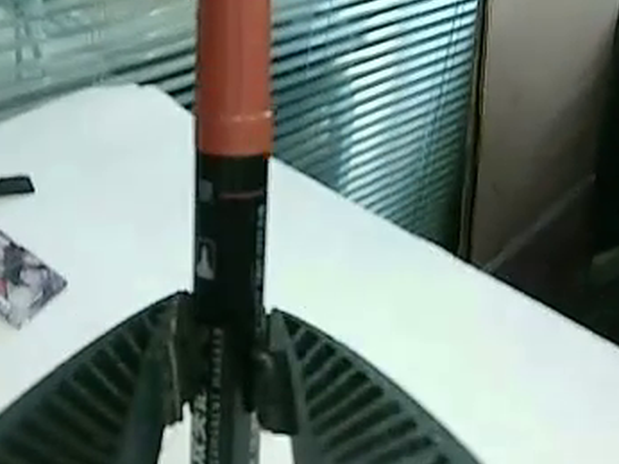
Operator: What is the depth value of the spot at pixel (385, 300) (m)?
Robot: 0.525
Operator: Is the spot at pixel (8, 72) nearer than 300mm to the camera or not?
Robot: no
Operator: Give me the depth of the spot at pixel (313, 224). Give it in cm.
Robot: 58.6
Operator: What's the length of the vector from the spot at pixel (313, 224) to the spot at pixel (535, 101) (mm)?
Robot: 651
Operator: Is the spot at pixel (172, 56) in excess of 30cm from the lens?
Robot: yes
